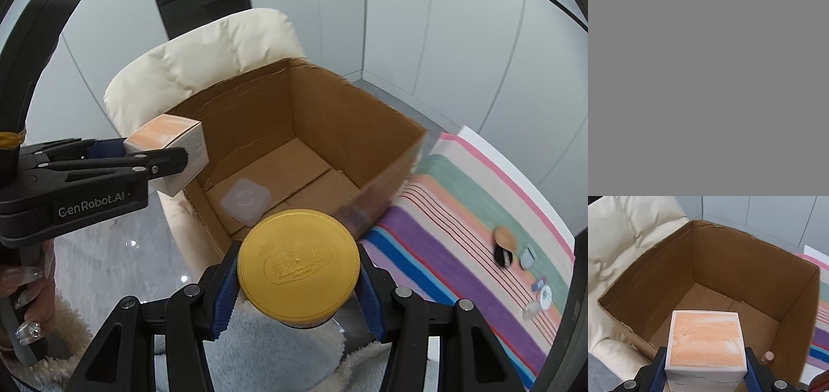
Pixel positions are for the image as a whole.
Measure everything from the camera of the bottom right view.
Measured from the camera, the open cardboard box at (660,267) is 0.352 m away.
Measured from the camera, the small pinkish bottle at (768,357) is 0.337 m away.
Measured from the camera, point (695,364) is 0.095 m away.
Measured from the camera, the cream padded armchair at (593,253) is 0.338 m away.
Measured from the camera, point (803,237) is 1.126 m away.
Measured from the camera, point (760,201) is 1.121 m away.
